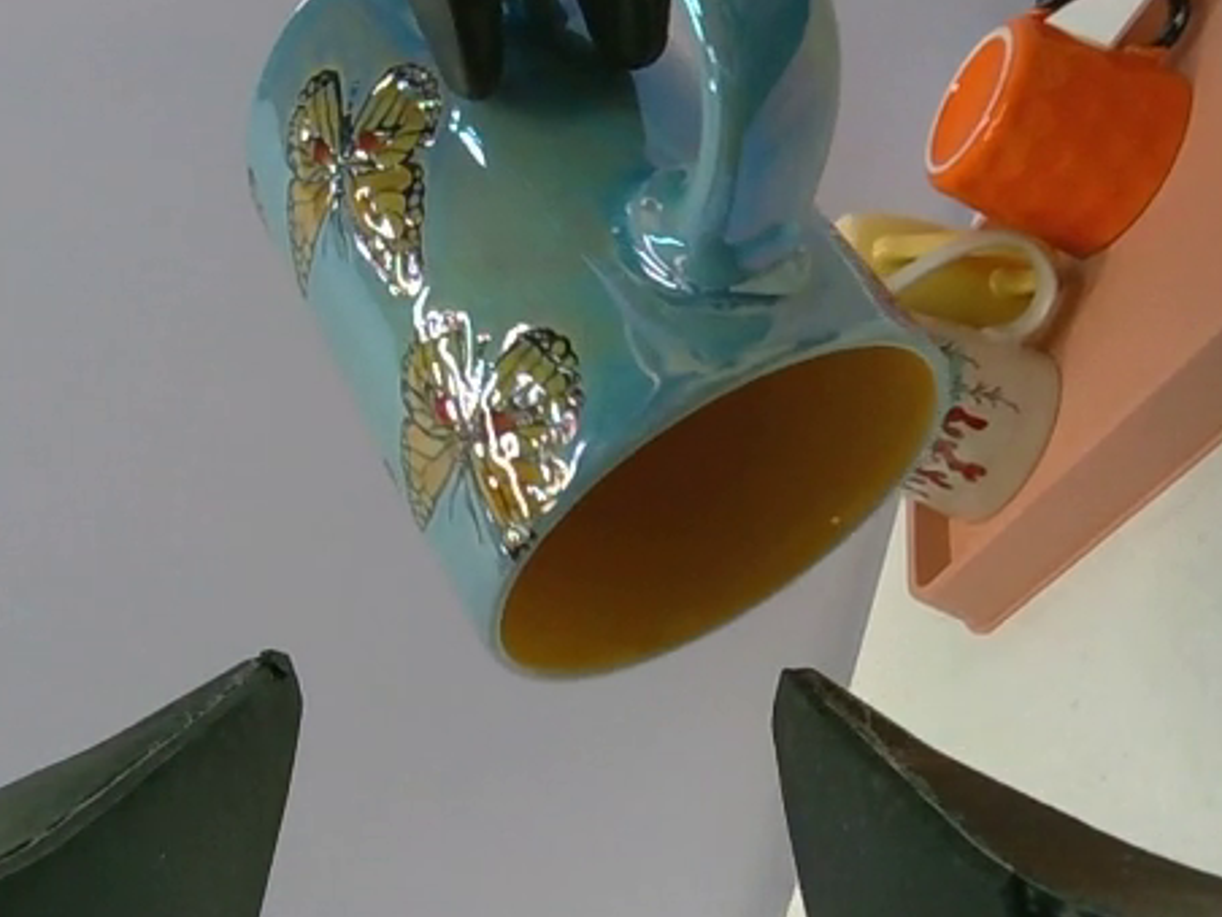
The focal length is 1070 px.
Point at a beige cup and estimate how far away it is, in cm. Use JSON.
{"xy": [998, 420], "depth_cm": 48.5}
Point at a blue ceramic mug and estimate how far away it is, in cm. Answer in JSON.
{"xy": [633, 377], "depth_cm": 13.7}
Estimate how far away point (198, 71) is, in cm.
61.7
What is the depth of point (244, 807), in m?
0.129
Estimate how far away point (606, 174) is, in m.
0.152
